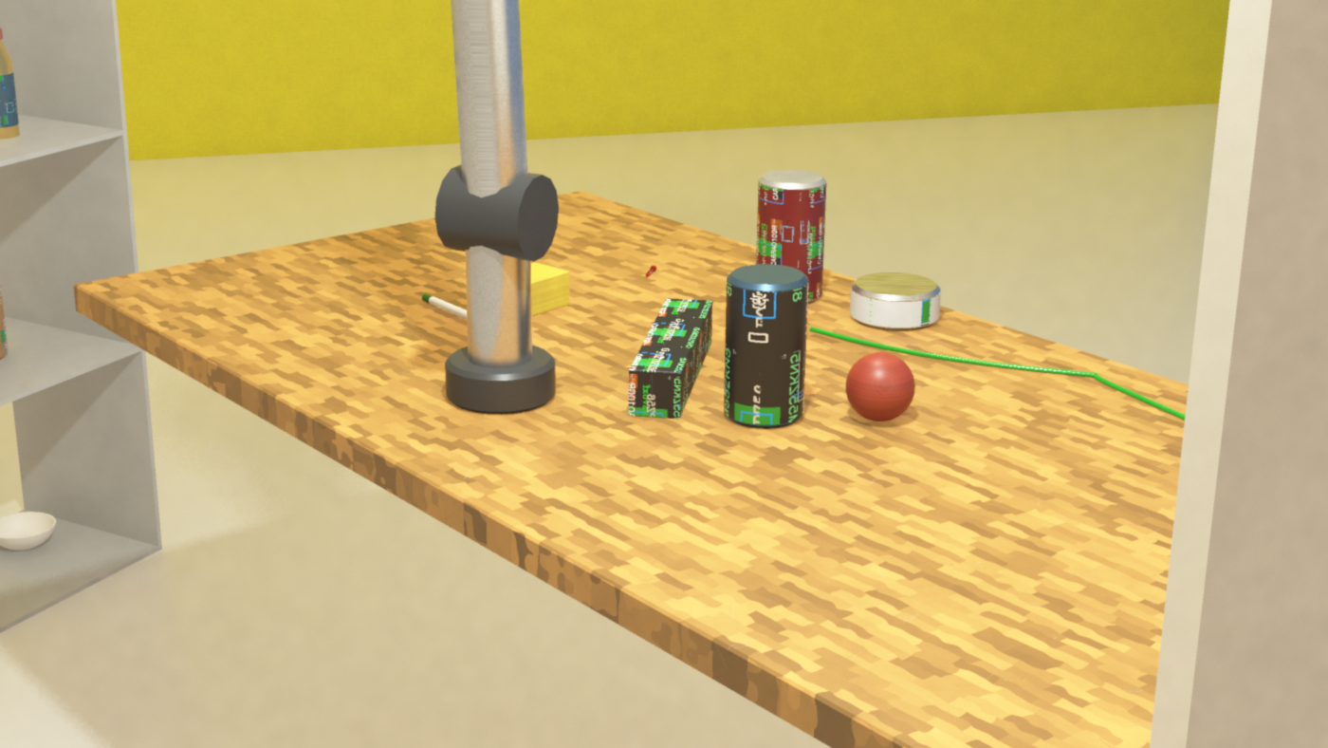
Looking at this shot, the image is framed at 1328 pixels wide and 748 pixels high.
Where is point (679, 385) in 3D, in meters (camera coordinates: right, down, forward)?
(0.013, 0.010, 1.557)

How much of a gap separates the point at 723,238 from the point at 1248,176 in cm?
128.9

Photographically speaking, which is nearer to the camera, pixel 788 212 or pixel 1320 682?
pixel 1320 682

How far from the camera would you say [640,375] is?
1.559 meters

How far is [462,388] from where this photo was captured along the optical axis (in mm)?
1571

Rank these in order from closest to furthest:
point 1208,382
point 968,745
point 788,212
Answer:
point 1208,382 < point 968,745 < point 788,212

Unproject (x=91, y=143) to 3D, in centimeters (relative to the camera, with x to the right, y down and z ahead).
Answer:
(-78.0, -31.3, 260.1)

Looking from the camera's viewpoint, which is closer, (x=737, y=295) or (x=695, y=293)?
(x=737, y=295)

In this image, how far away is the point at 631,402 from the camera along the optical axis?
1.568 metres

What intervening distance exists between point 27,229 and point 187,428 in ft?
2.001

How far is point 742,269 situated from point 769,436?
0.451 feet

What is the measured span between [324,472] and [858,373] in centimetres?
167.7

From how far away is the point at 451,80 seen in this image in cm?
525.6

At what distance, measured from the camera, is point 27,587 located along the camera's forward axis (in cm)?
263.9

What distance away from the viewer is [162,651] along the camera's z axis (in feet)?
8.138

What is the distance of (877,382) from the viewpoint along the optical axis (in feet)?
5.032

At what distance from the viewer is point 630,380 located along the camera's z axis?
1.562 meters
